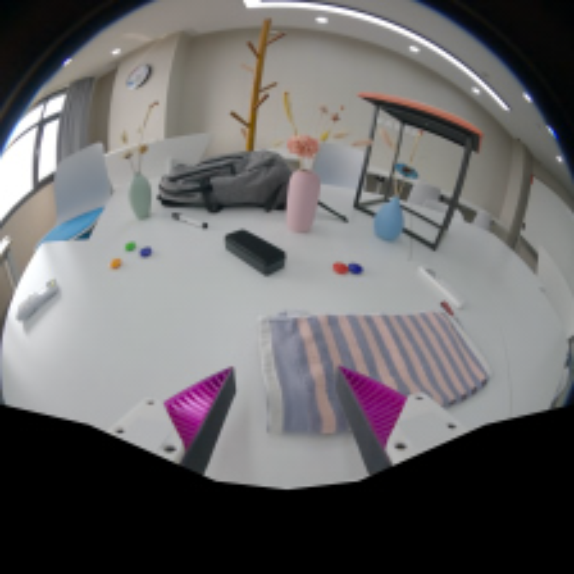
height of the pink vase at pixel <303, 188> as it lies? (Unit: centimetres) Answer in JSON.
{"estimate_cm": 14.1}

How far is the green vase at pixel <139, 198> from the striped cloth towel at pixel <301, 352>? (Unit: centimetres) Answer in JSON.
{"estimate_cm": 60.5}

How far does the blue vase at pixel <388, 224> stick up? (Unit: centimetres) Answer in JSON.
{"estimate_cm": 11.0}

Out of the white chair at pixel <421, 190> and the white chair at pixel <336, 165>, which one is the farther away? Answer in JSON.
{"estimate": "white chair at pixel <421, 190>"}

